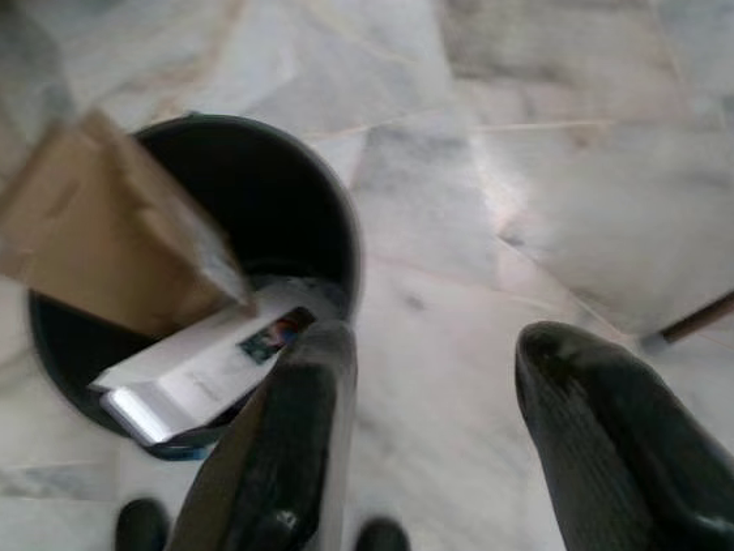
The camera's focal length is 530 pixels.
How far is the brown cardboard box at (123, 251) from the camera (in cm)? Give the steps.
Physical span ≈ 14.9 cm
Edges: (81, 308), (176, 183)
Apparent span = √((176 − 81)² + (308 − 183)²) = 157 px
Depth = focal length × physical span ÷ apparent span = 530 × 14.9 ÷ 157 = 50.3 cm
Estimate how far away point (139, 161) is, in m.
0.464
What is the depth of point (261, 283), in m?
0.696
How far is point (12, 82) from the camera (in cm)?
86.7
